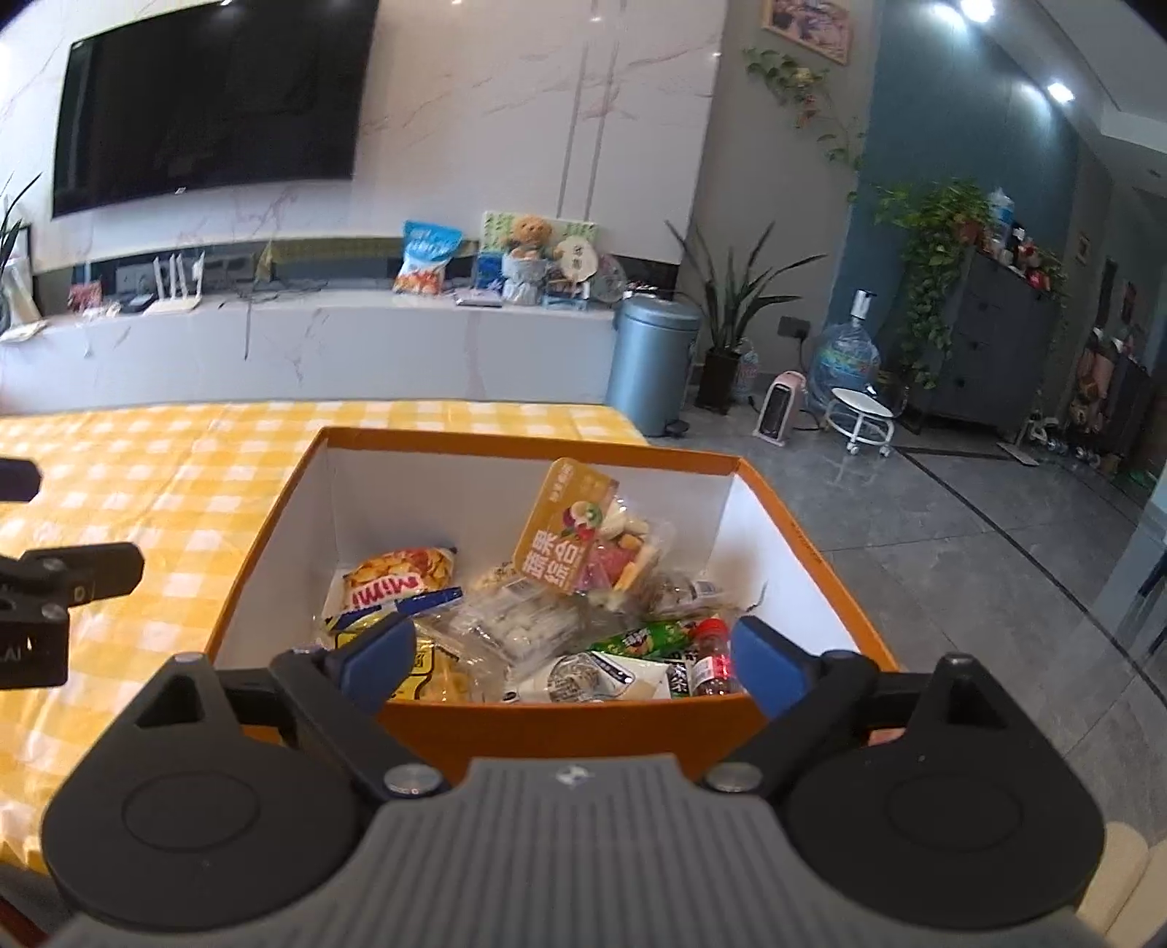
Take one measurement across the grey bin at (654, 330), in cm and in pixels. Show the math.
Physical span ≈ 22.8 cm
Edges: (614, 357), (688, 374)
Apparent span = √((688 − 614)² + (374 − 357)²) = 76 px
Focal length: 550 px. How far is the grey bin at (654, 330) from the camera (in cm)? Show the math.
Distance from the camera = focal length × physical span / apparent span = 550 × 22.8 / 76 = 165.0 cm
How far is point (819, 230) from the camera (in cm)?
193.4
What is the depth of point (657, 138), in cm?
162.3
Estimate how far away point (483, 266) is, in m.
1.706
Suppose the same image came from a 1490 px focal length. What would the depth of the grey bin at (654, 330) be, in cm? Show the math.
Distance from the camera = focal length × physical span / apparent span = 1490 × 22.8 / 76 = 447.0 cm
